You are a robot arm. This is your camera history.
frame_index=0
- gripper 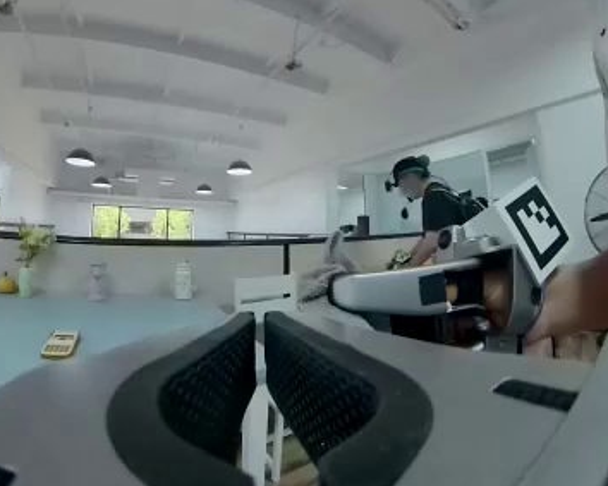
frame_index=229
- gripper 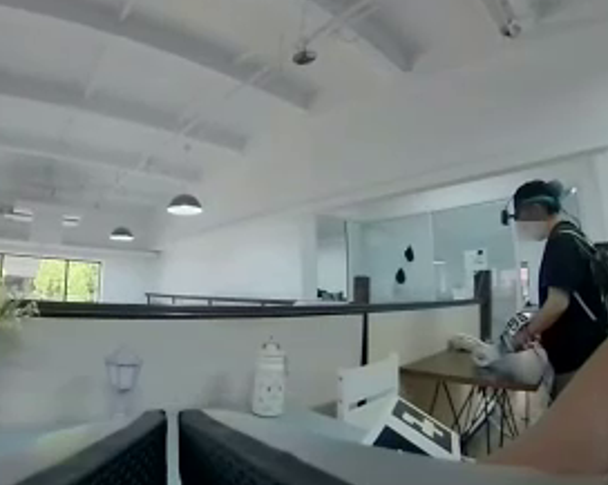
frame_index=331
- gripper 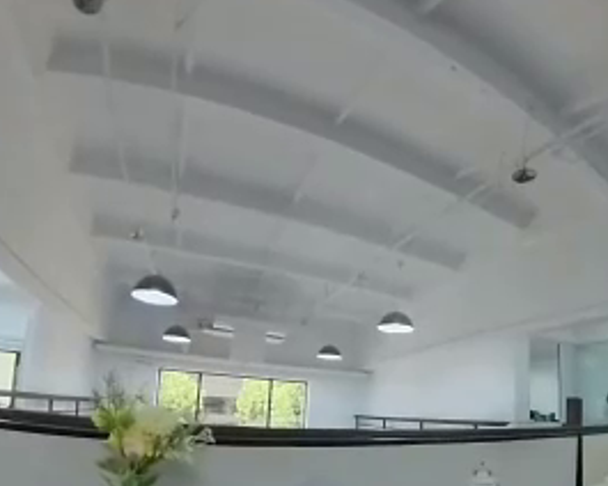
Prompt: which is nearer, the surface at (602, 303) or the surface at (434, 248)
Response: surface at (602, 303)

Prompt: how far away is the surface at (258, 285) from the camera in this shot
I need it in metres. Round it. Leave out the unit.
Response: 6.5

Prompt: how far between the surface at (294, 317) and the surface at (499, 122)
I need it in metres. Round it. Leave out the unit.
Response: 4.5

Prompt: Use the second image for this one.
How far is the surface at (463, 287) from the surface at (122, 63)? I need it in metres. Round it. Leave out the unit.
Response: 5.6

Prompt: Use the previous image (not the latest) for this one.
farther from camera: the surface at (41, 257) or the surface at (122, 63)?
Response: surface at (41, 257)

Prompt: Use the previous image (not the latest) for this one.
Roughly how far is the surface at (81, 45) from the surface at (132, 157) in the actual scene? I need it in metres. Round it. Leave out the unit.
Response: 2.5

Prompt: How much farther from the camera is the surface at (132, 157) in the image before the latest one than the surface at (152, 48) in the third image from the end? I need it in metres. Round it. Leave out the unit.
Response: 2.7

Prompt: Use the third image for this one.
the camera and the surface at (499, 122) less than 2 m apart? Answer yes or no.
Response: no

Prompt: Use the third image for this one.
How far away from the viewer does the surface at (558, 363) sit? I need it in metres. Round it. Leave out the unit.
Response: 4.1

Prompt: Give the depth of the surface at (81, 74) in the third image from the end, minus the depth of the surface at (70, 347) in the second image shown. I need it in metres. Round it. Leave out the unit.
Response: 2.2

